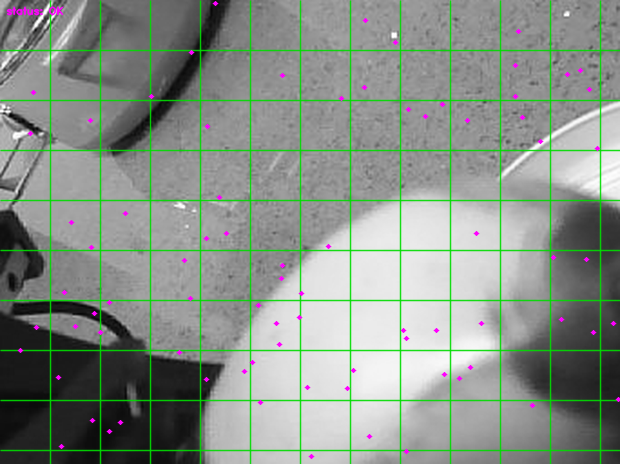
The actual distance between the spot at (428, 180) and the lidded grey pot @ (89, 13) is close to 0.403 meters.
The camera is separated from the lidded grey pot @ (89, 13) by 0.758 meters.
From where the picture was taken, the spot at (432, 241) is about 0.066 meters away.
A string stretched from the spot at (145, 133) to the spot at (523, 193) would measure 0.825 meters.
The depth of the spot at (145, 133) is 0.869 meters.
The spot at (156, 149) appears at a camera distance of 0.826 meters.
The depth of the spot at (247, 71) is 0.748 meters.
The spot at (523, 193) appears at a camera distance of 0.068 meters.
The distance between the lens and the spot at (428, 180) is 0.489 meters.
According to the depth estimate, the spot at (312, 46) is 0.676 meters from the camera.
